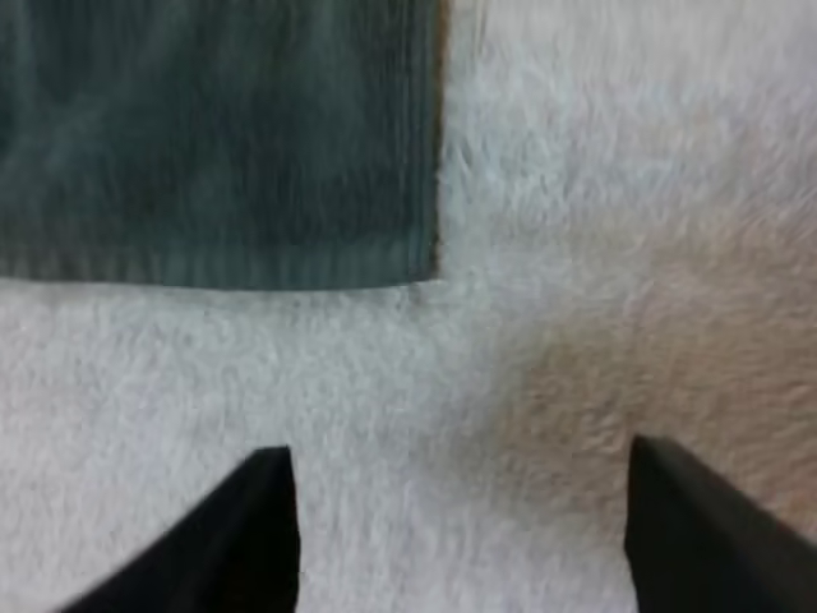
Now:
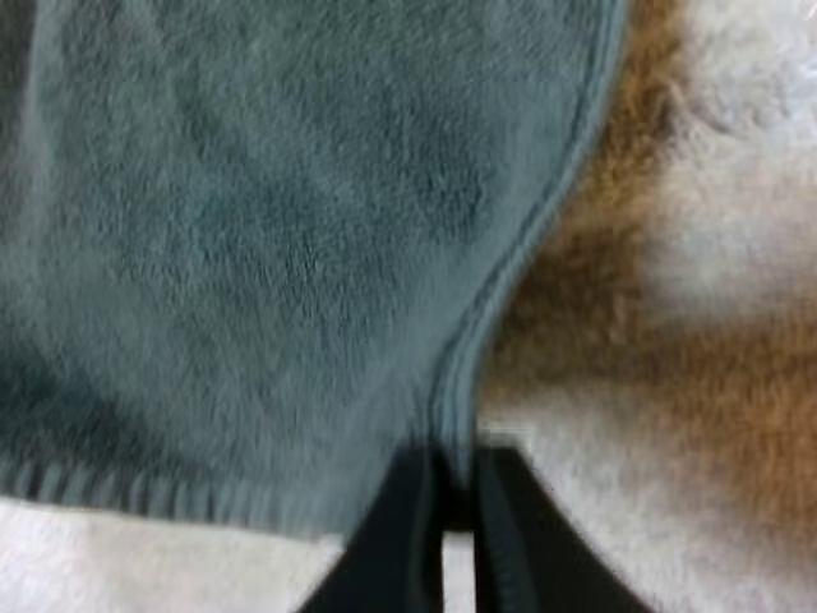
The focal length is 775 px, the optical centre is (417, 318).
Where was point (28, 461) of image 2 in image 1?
out of view
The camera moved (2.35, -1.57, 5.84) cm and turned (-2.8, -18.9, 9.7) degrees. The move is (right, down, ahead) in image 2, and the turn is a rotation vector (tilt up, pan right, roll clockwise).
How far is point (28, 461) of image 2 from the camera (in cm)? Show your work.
Match in image 1: out of view, so can't triangulate
Depth ~ 18.0 cm
